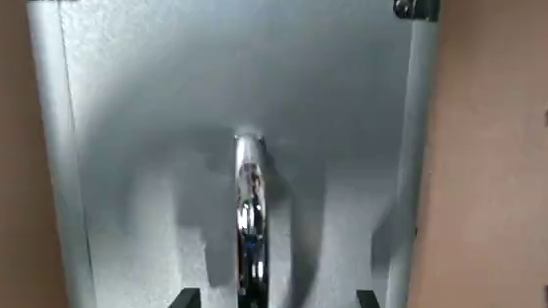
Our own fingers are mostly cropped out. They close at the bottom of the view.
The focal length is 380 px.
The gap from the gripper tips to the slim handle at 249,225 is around 5 centimeters.
